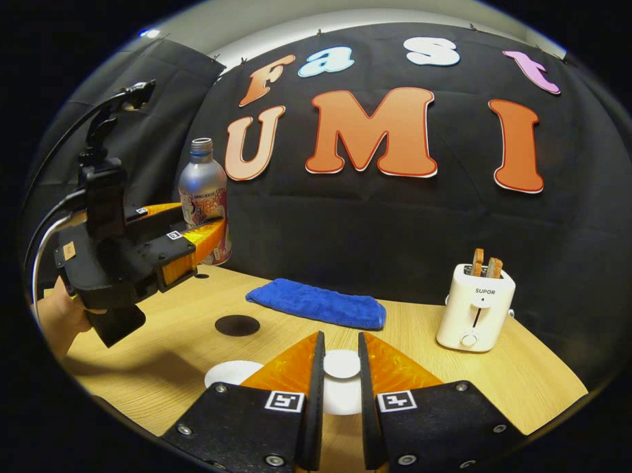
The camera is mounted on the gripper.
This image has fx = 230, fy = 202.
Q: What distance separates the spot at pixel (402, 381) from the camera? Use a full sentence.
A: Relative to the camera, the spot at pixel (402, 381) sits at a depth of 7.6 centimetres.
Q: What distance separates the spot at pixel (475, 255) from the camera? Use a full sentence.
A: Relative to the camera, the spot at pixel (475, 255) sits at a depth of 36.4 centimetres.
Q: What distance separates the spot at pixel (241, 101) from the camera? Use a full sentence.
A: Relative to the camera, the spot at pixel (241, 101) sits at a depth of 81.5 centimetres.
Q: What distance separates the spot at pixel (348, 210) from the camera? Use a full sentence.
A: Relative to the camera, the spot at pixel (348, 210) sits at a depth of 58.7 centimetres.
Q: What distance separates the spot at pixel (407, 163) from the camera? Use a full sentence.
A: Relative to the camera, the spot at pixel (407, 163) sits at a depth of 48.6 centimetres.
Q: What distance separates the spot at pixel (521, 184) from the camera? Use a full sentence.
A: Relative to the camera, the spot at pixel (521, 184) sits at a depth of 33.1 centimetres.
